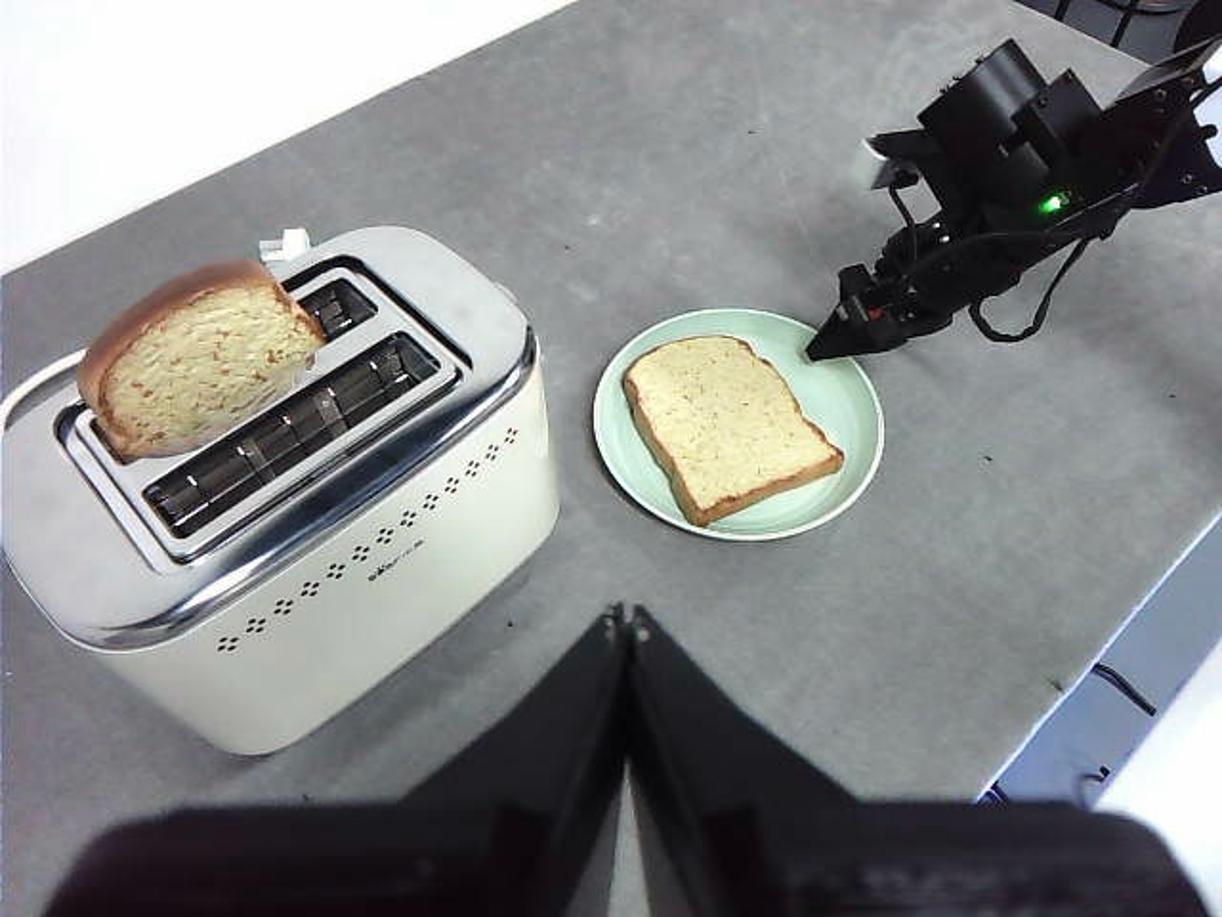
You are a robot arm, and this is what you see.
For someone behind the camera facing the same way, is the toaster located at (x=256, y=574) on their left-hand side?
Yes
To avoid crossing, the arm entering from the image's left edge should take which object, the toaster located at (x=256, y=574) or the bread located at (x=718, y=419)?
The toaster
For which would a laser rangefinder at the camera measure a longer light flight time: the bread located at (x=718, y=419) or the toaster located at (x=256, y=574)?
The bread
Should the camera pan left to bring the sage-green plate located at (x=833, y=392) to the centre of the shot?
No
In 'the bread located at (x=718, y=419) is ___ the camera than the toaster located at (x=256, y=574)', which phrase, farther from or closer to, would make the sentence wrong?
Closer to
